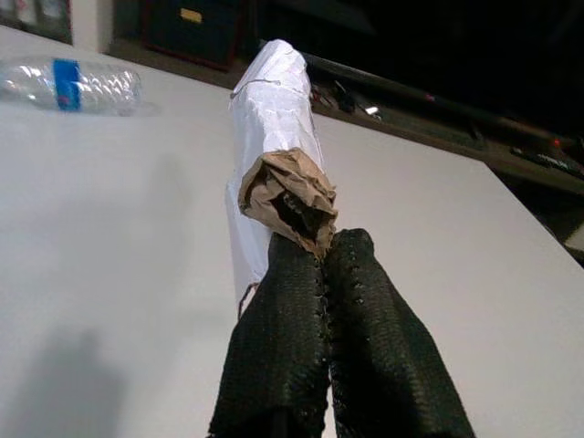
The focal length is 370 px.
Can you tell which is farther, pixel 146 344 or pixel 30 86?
pixel 30 86

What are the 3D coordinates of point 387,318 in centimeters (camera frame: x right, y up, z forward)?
(1.6, -1.8, 6.3)

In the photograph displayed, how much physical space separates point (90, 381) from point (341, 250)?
6.97 inches

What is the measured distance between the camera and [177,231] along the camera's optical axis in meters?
0.290

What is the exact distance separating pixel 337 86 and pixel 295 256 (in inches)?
38.93

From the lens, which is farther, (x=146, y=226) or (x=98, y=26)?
(x=98, y=26)

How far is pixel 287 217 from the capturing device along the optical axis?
83mm

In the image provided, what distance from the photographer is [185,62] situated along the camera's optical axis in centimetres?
86.9

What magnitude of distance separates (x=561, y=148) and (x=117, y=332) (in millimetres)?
1292

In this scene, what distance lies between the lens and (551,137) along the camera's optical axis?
1081 mm

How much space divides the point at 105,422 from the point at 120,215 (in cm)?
15.3

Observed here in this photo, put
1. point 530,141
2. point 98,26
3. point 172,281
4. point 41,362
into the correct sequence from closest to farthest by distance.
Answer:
point 41,362 → point 172,281 → point 98,26 → point 530,141

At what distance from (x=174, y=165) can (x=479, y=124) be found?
3.263 feet

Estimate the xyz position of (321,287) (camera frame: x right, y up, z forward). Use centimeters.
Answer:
(0.6, -1.4, 7.1)

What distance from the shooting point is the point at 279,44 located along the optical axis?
0.156m

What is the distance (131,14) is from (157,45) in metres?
0.095

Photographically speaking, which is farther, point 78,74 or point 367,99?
point 367,99

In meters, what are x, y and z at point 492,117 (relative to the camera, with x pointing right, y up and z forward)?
(0.571, 0.283, 1.051)

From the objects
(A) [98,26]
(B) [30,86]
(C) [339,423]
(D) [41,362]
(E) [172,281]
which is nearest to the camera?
(C) [339,423]

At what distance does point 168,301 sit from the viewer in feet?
0.779

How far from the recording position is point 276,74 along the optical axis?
0.486 feet

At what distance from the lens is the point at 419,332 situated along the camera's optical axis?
6.4cm

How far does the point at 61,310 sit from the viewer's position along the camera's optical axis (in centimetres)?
21.4
